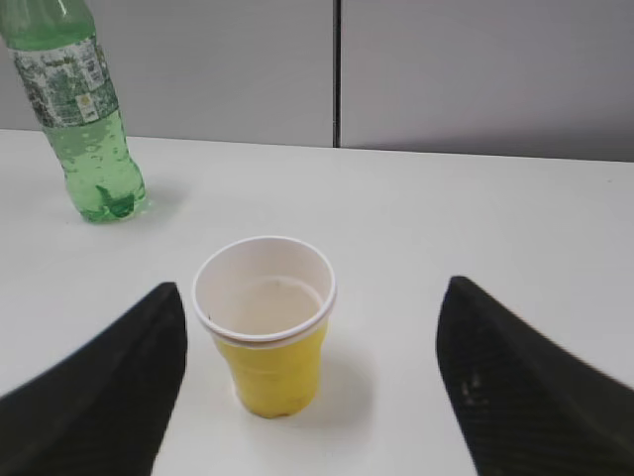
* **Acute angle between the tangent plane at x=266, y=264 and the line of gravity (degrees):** 10°
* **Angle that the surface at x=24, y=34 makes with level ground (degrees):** 73°
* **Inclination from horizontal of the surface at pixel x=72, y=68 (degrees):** 90°
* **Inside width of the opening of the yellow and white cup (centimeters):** 7cm
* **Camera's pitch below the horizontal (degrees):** 40°
